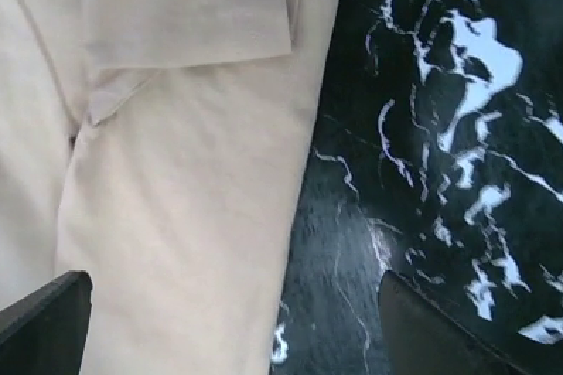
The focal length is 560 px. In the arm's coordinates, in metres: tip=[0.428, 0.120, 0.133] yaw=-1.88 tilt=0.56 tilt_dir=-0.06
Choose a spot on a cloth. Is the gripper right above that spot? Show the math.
Cloth: at (89, 45)
Going straight down, the gripper lands at: (274, 174)
Offset right in the picture ≈ -0.083 m
Offset up in the picture ≈ 0.059 m
Picture right, in the arm's axes = (cos(yaw), sin(yaw)) = (cos(-1.88), sin(-1.88)) = (-0.304, -0.953)
Picture up, in the arm's axes = (-sin(yaw), cos(yaw)) = (0.953, -0.304)
Move = offset right * picture right + offset up * picture up = -0.083 * (-0.304, -0.953) + 0.059 * (0.953, -0.304) = (0.081, 0.061) m
Target = tip + move = (0.428, 0.120) + (0.081, 0.061) = (0.509, 0.181) m
Distance to move = sqrt(0.081^2 + 0.061^2) = 0.101 m
Lined up (within 0.02 m)? 0.101 >= 0.02, so no
